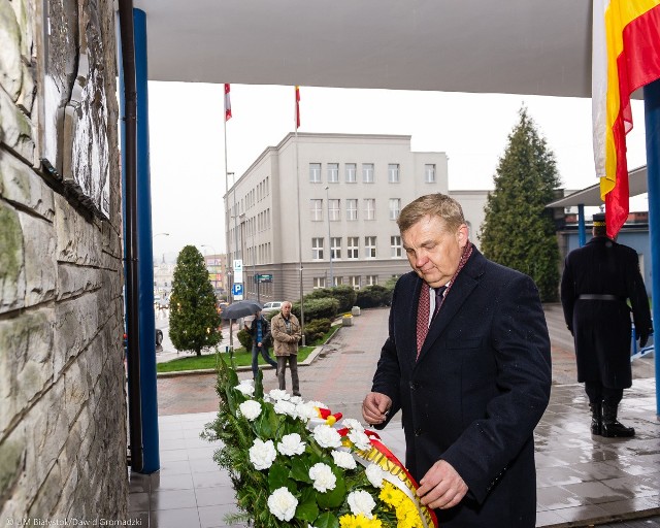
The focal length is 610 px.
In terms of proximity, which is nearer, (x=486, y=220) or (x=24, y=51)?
(x=24, y=51)

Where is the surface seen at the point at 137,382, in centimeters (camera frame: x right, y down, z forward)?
(-158, 97, 500)

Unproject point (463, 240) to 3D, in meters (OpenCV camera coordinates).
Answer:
(0.52, -0.09, 2.39)

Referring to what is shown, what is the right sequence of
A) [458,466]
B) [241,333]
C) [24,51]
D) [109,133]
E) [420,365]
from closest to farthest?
1. [24,51]
2. [458,466]
3. [420,365]
4. [109,133]
5. [241,333]

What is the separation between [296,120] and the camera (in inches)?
638

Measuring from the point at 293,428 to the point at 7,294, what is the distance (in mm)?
1316

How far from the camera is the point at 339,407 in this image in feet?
28.3

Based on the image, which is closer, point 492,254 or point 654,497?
point 654,497

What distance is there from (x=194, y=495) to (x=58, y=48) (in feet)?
14.0

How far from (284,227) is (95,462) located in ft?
134

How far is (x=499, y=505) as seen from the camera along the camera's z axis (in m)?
2.22

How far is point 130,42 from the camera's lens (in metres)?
4.61

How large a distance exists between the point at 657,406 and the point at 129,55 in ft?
22.3

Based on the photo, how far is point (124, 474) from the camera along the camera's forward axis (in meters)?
3.27

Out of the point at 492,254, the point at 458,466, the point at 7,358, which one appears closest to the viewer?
the point at 7,358

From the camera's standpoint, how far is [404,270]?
42.5 metres

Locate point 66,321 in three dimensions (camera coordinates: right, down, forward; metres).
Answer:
(-0.58, 0.13, 1.35)

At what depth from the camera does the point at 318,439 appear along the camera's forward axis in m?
1.88

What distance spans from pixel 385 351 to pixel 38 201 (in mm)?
2008

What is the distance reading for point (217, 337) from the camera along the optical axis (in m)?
18.5

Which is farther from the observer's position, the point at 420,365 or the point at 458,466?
the point at 420,365

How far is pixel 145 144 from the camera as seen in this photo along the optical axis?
5508mm

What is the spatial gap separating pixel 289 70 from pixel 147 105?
1840 millimetres
